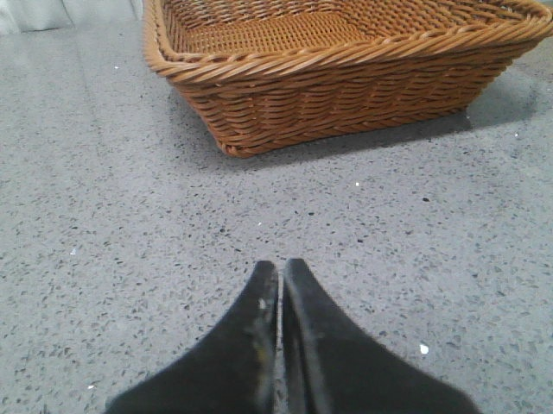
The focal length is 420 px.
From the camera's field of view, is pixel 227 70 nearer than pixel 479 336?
No

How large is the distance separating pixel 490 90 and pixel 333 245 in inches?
8.41

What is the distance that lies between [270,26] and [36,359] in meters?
0.40

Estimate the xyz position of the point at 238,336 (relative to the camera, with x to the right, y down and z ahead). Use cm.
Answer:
(-0.7, 2.5, 7.4)

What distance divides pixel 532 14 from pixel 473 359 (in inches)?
8.66

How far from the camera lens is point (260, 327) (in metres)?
0.08

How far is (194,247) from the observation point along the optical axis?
20.0cm

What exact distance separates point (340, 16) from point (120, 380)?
443 mm

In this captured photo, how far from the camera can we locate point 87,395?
14.3cm

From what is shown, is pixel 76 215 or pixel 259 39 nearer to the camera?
pixel 76 215

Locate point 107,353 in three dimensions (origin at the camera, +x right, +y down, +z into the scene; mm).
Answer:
(-62, 60, 156)

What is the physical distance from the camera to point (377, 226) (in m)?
0.20

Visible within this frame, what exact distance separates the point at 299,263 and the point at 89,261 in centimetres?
12.6

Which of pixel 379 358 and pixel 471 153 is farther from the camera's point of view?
pixel 471 153

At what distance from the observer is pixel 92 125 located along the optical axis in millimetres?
315

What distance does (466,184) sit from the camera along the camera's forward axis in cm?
22.9

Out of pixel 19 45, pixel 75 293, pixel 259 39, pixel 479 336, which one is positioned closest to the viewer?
pixel 479 336

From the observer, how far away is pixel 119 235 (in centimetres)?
20.9

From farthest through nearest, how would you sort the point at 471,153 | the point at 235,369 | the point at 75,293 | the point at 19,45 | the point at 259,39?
the point at 19,45 > the point at 259,39 > the point at 471,153 > the point at 75,293 > the point at 235,369

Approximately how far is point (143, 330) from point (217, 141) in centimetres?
13.2

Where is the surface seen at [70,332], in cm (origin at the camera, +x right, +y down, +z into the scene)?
(-7.9, 5.5, 16.5)

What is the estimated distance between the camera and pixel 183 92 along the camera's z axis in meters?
0.22

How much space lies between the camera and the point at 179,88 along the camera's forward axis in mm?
216
